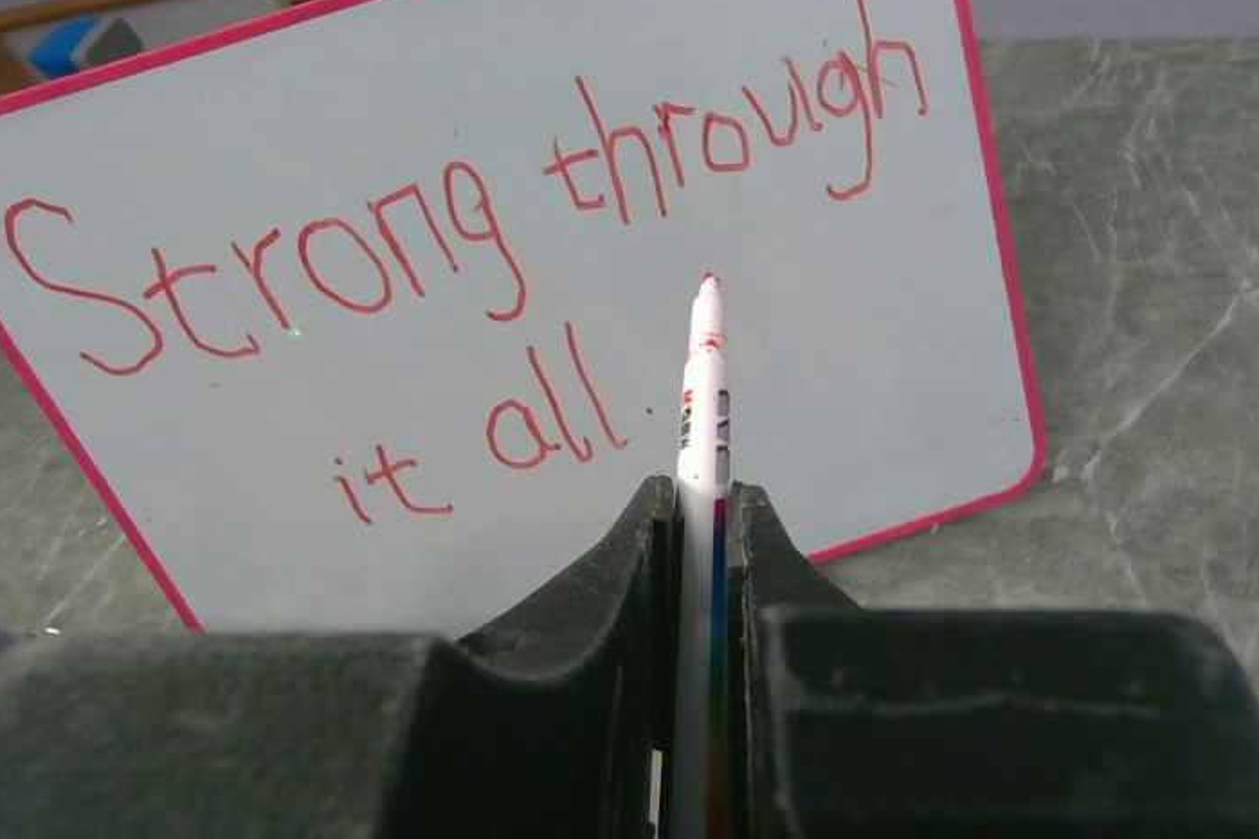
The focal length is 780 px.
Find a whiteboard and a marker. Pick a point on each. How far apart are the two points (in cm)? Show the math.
Whiteboard: pixel (348, 227), depth ≈ 31.7 cm
Marker: pixel (697, 758), depth ≈ 10.6 cm
Offset in the image plane ≈ 19.5 cm
Depth offset = 31.7 - 10.6 = 21.1 cm
Straight-line distance = sqrt(offset in the image plane^2 + depth offset^2) = sqrt(19.5^2 + 21.1^2) = 28.7 cm
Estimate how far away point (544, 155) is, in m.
0.32
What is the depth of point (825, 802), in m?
0.03
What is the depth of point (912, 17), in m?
0.32
